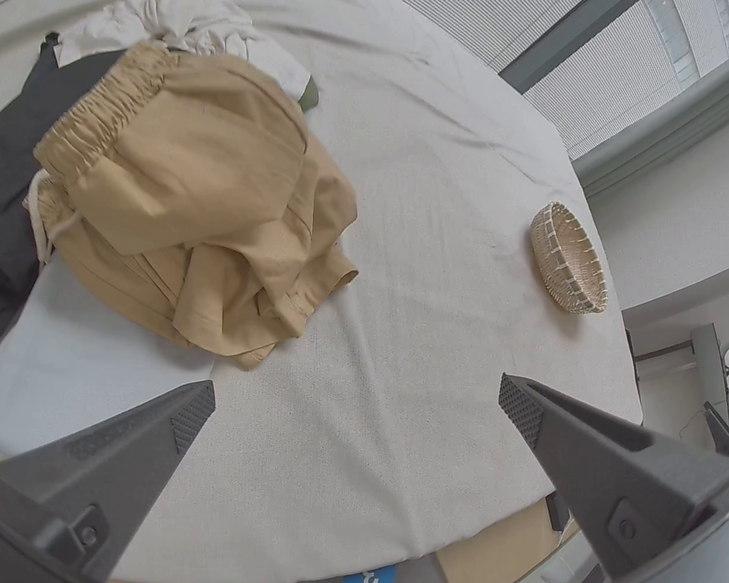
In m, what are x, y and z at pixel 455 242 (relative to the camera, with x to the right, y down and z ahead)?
(0.149, -0.077, 0.484)

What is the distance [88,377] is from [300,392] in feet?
0.586

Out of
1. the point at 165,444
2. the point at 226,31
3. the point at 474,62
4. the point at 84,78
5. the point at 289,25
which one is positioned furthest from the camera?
the point at 474,62

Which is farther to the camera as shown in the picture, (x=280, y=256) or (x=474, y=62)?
(x=474, y=62)

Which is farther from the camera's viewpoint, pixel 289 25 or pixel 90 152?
pixel 289 25

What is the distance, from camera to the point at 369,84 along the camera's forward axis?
0.483 meters

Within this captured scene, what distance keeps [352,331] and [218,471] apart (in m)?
0.188

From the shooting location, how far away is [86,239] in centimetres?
17.0

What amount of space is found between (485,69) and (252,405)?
1367mm

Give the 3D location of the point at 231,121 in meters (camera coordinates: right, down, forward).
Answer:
(-0.080, -0.099, 0.154)

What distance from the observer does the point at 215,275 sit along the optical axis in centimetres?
21.3

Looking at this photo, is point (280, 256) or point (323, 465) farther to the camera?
point (323, 465)

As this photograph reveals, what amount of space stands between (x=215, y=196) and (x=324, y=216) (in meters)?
0.140

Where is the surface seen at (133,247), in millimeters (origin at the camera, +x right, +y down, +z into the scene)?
(-141, -21, 157)

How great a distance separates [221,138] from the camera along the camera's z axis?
152mm

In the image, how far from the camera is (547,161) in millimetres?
961

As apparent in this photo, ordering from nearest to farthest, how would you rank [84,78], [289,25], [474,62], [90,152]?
[90,152], [84,78], [289,25], [474,62]

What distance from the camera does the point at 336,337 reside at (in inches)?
12.80

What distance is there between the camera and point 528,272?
0.584 metres

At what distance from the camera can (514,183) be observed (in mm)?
696

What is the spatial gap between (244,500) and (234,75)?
0.325 metres

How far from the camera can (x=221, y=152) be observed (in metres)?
0.153

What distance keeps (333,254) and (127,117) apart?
0.801 ft
